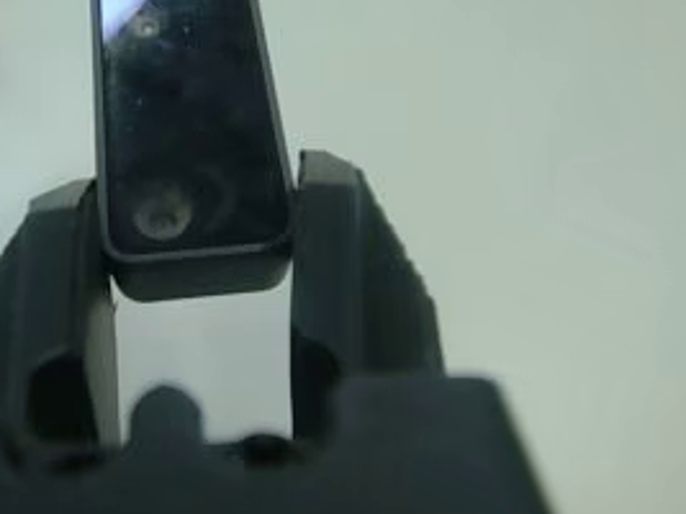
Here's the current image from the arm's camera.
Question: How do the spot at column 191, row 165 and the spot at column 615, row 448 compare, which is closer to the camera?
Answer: The spot at column 191, row 165

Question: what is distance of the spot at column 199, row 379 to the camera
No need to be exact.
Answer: 16 cm

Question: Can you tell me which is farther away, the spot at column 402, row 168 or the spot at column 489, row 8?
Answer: The spot at column 489, row 8

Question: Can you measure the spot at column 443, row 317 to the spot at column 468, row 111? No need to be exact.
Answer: 6 cm

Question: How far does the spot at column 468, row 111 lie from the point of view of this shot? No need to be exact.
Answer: 21 cm

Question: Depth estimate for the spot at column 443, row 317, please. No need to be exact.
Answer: 18 cm

